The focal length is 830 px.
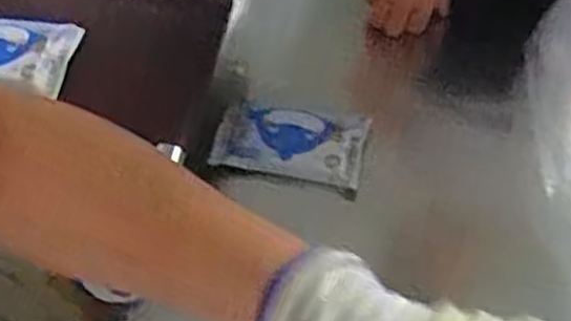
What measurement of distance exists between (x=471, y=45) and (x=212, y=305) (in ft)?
2.512

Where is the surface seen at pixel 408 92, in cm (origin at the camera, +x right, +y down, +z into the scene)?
(17.2, -9.4, 114.9)

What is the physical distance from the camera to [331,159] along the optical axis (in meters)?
0.758

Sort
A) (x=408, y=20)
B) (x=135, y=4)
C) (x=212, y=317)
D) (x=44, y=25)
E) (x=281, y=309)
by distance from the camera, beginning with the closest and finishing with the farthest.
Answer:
1. (x=281, y=309)
2. (x=212, y=317)
3. (x=44, y=25)
4. (x=135, y=4)
5. (x=408, y=20)

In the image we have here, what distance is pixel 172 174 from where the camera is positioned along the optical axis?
368mm

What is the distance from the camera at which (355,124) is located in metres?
0.791

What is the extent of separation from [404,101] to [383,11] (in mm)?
266

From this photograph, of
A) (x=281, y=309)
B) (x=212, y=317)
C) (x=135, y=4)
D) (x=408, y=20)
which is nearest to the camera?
(x=281, y=309)

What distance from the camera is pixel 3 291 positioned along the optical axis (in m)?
0.749

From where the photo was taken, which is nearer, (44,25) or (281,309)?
(281,309)

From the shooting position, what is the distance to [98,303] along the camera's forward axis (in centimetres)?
72.6

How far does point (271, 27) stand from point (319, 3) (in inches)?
3.56

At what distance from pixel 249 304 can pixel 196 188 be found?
59mm

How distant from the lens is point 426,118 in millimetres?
1182

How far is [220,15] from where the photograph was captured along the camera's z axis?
2.625 ft

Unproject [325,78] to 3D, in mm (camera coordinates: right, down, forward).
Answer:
(51, -103, 1035)

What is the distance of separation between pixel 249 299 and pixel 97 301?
0.420 m

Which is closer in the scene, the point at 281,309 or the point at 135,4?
the point at 281,309

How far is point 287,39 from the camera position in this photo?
1.014 meters

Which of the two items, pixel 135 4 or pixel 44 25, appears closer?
pixel 44 25

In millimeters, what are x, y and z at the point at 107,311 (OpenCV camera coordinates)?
(-157, 133, 735)

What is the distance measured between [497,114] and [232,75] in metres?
0.399

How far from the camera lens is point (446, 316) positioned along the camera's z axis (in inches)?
12.19
